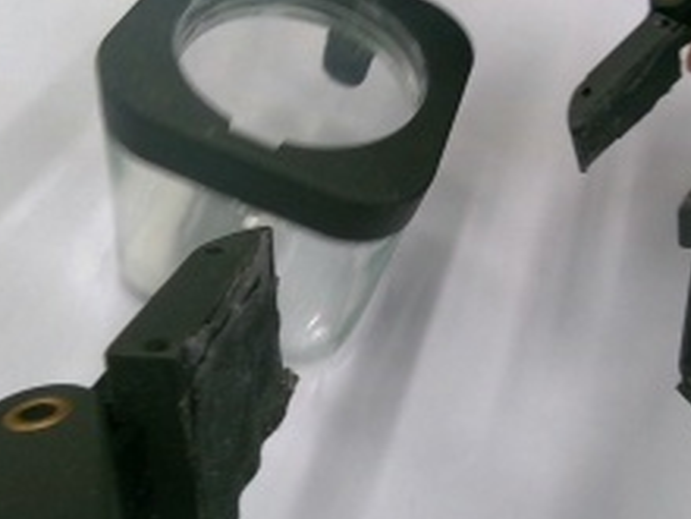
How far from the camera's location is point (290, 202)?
0.139 metres

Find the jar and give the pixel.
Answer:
(287, 111)

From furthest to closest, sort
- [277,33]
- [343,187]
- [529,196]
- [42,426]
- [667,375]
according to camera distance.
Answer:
[529,196] > [667,375] > [277,33] > [343,187] > [42,426]

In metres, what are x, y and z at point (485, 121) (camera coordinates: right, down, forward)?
(0.058, -0.057, 0.279)

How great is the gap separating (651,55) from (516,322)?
0.095 metres

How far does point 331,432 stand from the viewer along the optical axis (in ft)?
0.634

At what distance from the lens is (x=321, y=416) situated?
0.195 m

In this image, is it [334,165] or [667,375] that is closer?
[334,165]

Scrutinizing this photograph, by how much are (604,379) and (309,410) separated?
3.95 inches

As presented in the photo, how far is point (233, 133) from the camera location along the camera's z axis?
0.138m

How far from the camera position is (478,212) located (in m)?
0.250

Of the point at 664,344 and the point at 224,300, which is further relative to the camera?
the point at 664,344

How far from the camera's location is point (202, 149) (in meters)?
0.136

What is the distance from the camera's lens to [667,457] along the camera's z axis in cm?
20.9

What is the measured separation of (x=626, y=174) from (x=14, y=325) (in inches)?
9.14

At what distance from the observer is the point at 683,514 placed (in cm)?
19.9

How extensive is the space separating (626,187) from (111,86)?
21.3 cm

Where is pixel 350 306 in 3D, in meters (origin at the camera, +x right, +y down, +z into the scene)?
(0.002, 0.013, 0.188)
